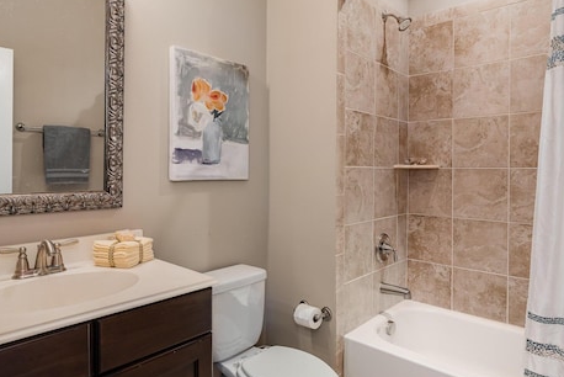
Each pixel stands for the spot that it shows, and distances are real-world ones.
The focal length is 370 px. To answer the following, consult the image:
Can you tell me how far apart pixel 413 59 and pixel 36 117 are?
2139 millimetres

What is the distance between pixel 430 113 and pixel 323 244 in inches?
45.2

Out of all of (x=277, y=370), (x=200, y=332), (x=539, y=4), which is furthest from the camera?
(x=539, y=4)

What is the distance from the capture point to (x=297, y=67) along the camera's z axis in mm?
2013

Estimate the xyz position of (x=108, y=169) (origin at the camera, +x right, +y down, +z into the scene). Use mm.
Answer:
(-699, -79, 1532)

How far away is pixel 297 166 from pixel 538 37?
58.1 inches

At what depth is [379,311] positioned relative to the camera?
224 centimetres

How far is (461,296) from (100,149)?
2149 millimetres

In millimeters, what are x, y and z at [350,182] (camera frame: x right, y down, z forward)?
(361, -31, 1957)

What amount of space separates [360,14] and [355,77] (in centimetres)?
35

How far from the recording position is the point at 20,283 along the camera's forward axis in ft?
4.05

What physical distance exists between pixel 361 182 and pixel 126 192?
118cm

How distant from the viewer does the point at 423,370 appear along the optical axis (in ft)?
5.59

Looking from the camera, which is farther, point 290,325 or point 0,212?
point 290,325

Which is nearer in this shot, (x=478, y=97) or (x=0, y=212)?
(x=0, y=212)

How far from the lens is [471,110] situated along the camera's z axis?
2.20 meters

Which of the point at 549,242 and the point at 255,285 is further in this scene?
the point at 255,285

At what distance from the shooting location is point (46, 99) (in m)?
1.38

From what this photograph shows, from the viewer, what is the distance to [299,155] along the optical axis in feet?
6.65

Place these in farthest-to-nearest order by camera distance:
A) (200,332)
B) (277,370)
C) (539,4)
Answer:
(539,4), (277,370), (200,332)

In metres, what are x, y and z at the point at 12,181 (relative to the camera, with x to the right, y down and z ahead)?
(-0.93, -0.03, 1.32)

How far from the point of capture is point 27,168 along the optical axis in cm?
135

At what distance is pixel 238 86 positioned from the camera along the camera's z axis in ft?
6.51
